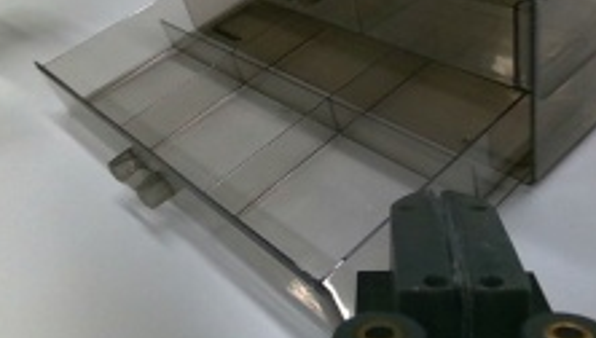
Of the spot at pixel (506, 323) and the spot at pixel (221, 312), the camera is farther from the spot at pixel (221, 312).
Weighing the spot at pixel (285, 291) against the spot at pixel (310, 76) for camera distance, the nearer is the spot at pixel (285, 291).
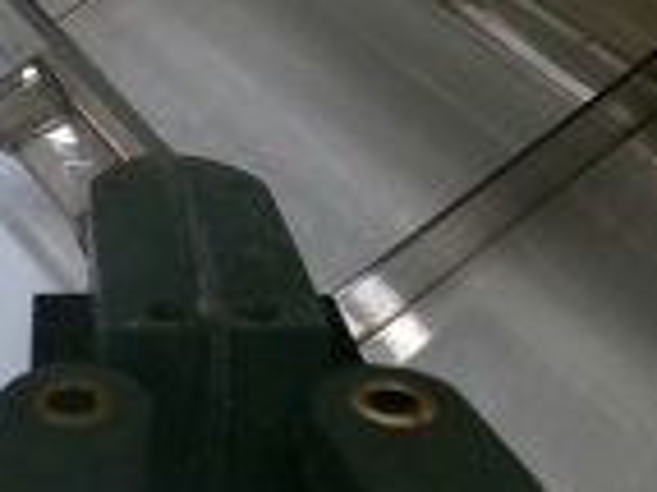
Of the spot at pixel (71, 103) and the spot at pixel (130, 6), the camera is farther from the spot at pixel (130, 6).
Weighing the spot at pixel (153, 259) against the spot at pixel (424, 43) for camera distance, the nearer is the spot at pixel (153, 259).
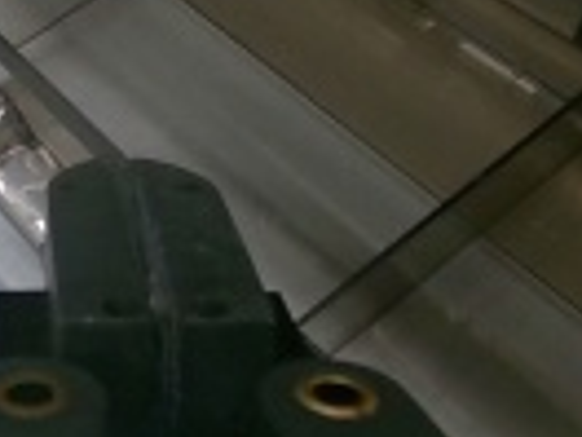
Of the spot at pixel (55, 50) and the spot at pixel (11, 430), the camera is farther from the spot at pixel (55, 50).
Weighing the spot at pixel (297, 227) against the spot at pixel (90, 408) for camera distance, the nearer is the spot at pixel (90, 408).
